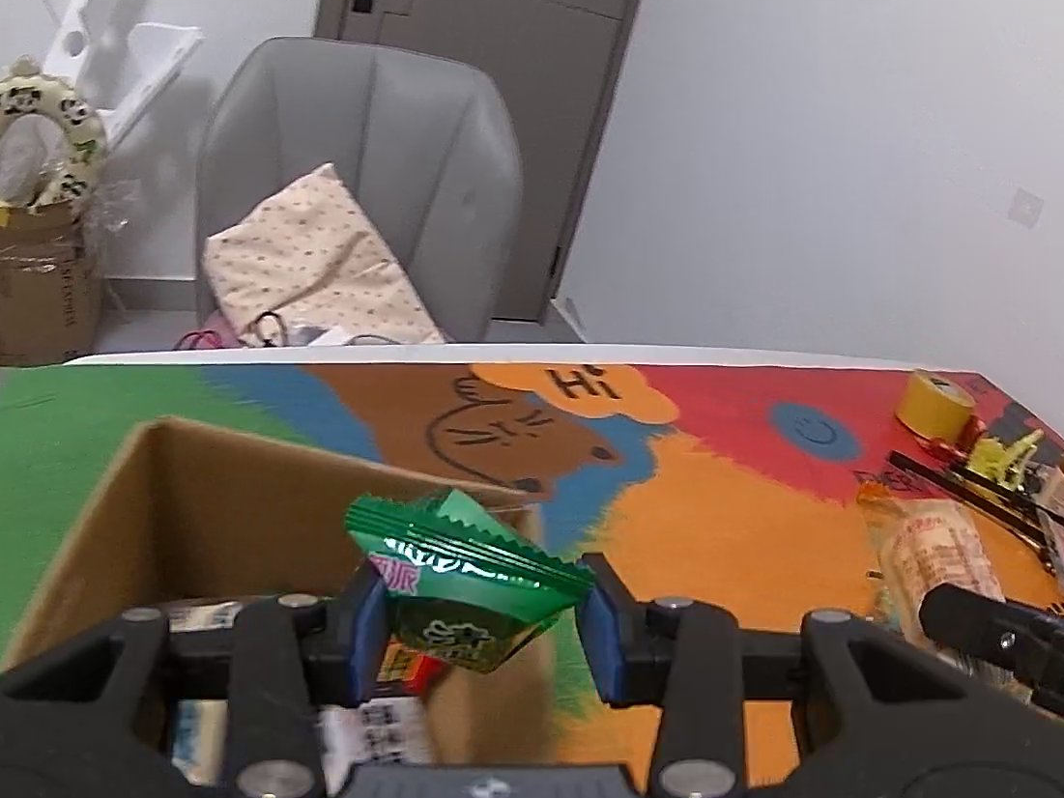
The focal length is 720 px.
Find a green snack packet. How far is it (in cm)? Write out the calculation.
Position in the image: (467, 585)
Edges: (346, 516), (541, 634)
Size in pixels = √((541 − 346)² + (634 − 516)²) = 228 px
Real size ≈ 4.4 cm
Distance = focal length × real size / size in pixels = 720 × 4.4 / 228 = 13.9 cm
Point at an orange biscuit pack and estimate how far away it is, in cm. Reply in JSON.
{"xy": [940, 556], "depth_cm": 20.4}
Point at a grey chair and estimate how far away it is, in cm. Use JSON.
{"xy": [360, 180], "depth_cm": 104.1}
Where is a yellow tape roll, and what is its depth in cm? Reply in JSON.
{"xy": [935, 404], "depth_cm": 63.0}
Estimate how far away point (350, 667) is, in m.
0.102
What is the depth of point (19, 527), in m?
0.316
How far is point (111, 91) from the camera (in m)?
1.472
